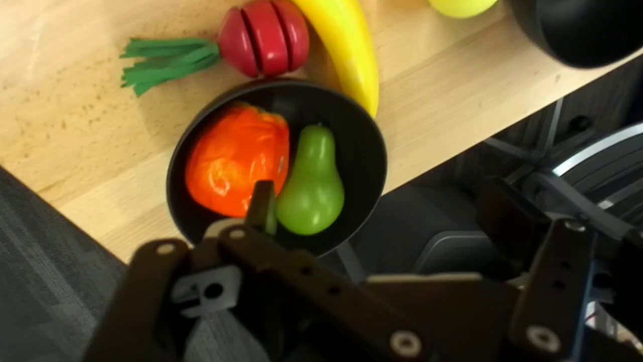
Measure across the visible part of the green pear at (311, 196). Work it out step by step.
Physical span ≈ 8.6 cm
Endpoints: (298, 234), (333, 138)
Span in pixels = √((333 − 298)² + (234 − 138)²) = 102 px
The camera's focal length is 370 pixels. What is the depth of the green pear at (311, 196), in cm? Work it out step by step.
Depth = focal length × physical span ÷ span in pixels = 370 × 8.6 ÷ 102 = 31.2 cm
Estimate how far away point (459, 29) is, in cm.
31.6
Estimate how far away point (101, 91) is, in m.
0.272
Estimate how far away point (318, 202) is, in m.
0.303
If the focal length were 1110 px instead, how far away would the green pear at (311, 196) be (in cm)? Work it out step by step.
Depth = focal length × physical span ÷ span in pixels = 1110 × 8.6 ÷ 102 = 93.6 cm
